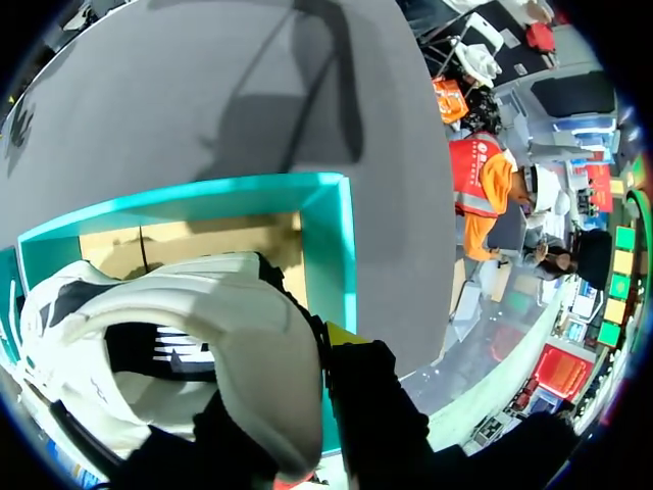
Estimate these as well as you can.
The spot at 342,310 is at a depth of 15.1 centimeters.
The box wall at 328,234 has a depth from the camera of 16.5 centimeters.
The real-world distance between the box wall at 328,234 and the spot at 286,190 is approximately 4.9 centimeters.
